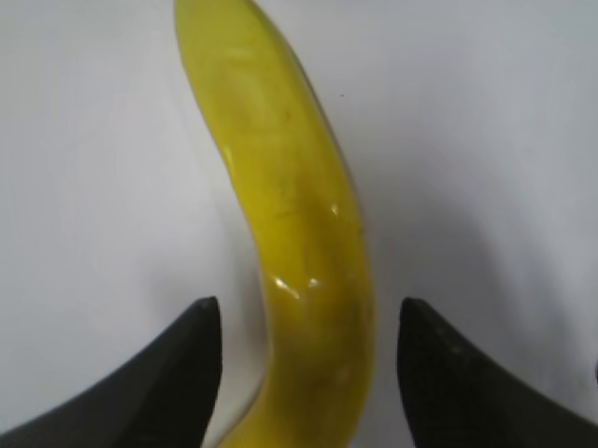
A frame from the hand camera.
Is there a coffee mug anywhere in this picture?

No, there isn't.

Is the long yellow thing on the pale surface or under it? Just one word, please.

On

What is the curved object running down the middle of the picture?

A banana

What distance is point (64, 133) from the camera at? Round it.

Approximately 0.13m.

quick q: point (145, 432) under 0.1m from the cam?

Yes.

Camera distance of the banana located at (294, 214)? Round it.

Approximately 0.13m.

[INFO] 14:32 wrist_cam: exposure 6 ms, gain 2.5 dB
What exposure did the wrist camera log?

The logged exposure was 6 ms.

